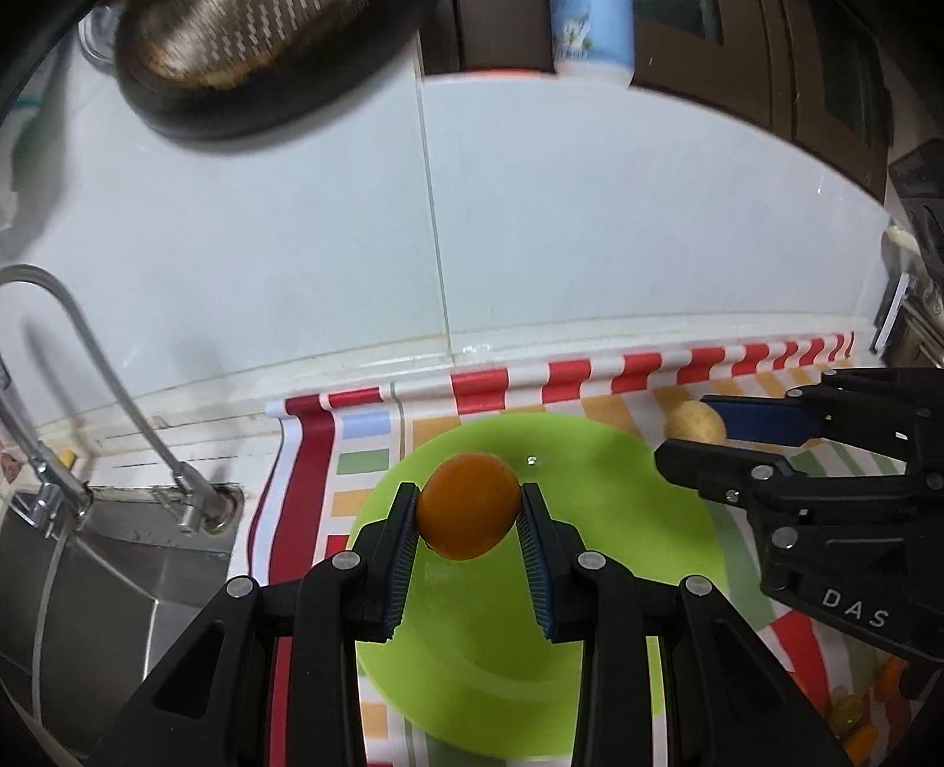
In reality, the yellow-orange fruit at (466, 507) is 1.1 in wide.
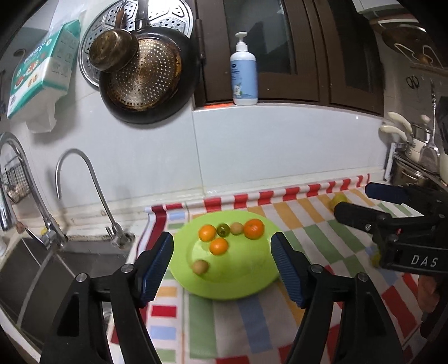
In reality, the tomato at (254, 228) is 1.6 in wide.
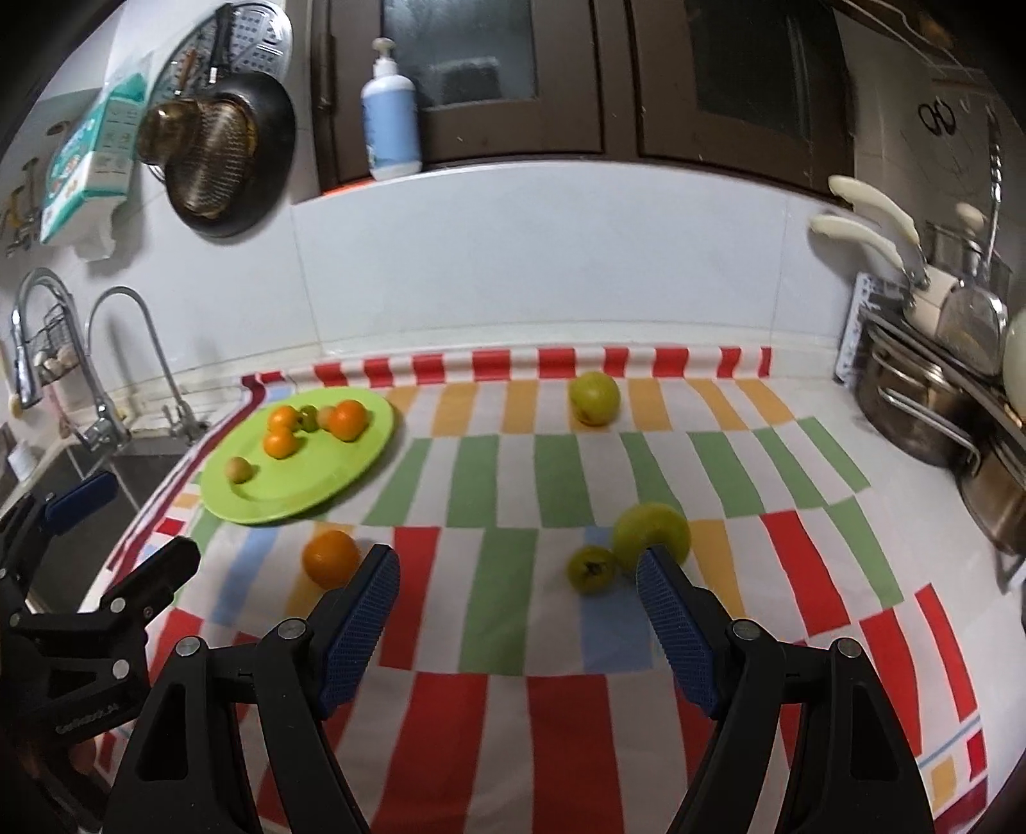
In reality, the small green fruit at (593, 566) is 1.1 in wide.
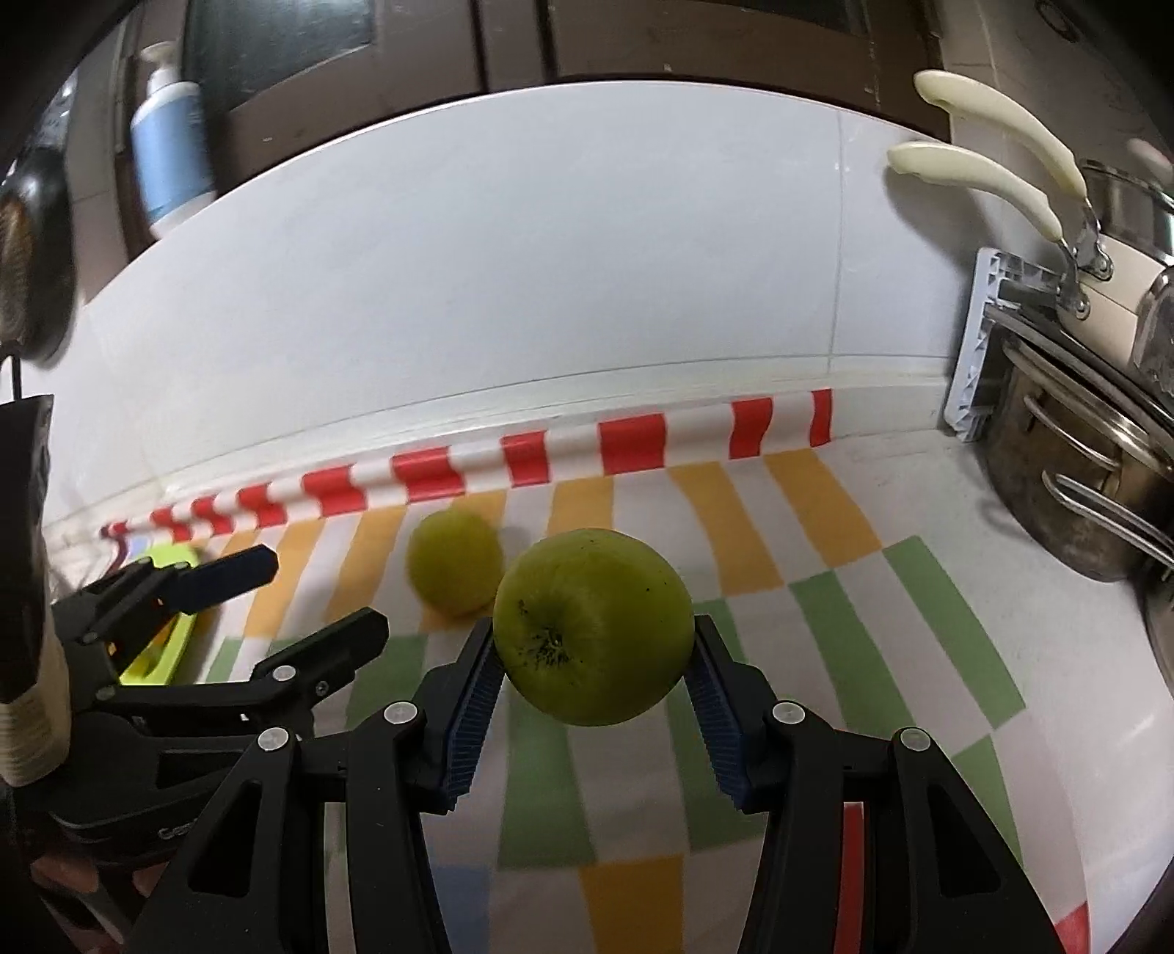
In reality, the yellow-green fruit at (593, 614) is 1.9 in wide.
